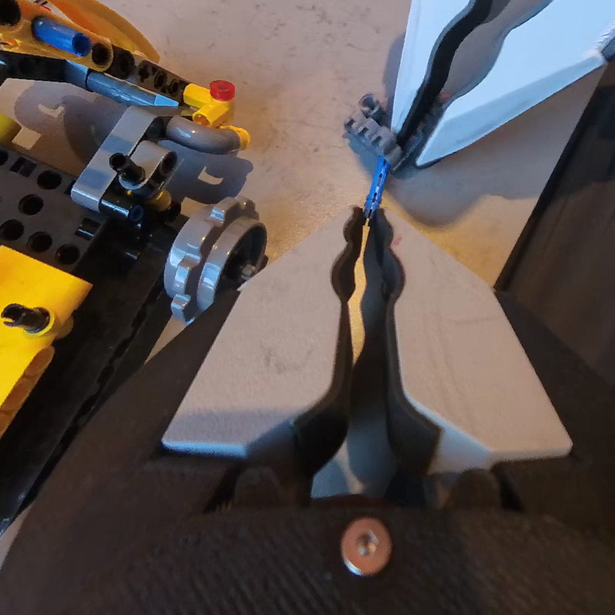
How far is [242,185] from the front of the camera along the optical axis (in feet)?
0.510

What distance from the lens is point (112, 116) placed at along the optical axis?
0.161 meters

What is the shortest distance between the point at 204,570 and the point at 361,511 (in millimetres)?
19

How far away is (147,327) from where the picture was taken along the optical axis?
0.149 m

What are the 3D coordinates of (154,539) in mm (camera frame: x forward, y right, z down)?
(58, -17, 27)

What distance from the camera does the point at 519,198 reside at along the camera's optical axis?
0.150 meters

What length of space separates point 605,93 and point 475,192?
0.191 meters

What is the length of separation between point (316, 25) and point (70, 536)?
0.183 meters

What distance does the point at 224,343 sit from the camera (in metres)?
0.087

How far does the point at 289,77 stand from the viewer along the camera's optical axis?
0.162 m

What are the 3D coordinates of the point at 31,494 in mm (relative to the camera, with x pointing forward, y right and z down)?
(124, -66, 44)

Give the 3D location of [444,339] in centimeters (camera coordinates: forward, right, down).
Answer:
(8.1, 2.8, 0.6)

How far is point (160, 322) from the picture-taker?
15.1 cm

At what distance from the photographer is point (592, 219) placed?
229mm

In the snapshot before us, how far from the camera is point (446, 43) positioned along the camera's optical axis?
0.378 ft
